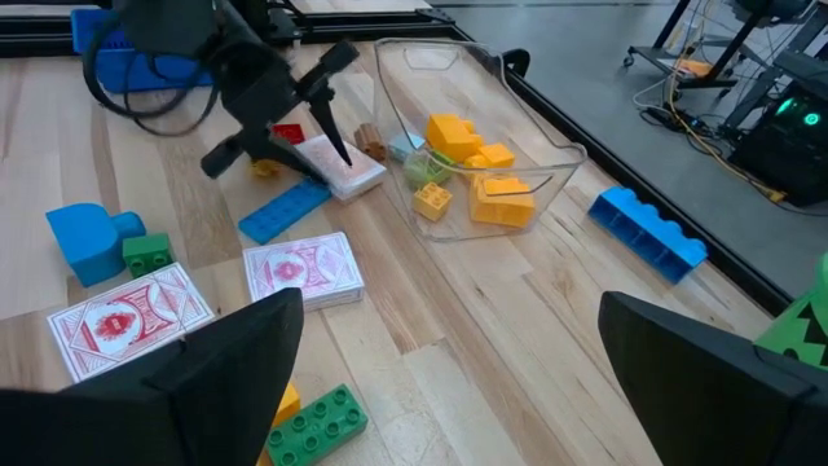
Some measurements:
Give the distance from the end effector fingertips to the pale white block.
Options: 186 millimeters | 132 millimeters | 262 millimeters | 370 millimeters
370 millimeters
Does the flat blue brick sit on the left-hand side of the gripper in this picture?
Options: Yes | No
Yes
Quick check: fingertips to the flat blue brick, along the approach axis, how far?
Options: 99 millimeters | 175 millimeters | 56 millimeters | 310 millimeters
310 millimeters
